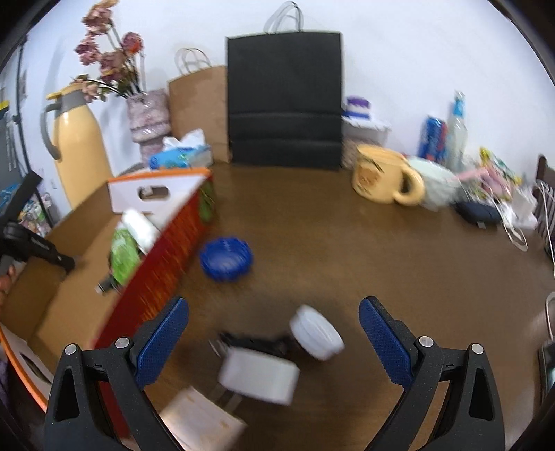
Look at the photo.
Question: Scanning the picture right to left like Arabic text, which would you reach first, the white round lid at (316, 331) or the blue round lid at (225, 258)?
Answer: the white round lid

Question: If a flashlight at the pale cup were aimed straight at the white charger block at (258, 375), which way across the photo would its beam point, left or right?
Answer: left

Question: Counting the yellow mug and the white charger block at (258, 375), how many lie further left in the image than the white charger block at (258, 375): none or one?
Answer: none

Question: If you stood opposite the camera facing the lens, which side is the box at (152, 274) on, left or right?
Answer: right

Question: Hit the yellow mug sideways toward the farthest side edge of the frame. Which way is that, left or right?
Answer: left

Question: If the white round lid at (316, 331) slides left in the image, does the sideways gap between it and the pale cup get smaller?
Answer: no

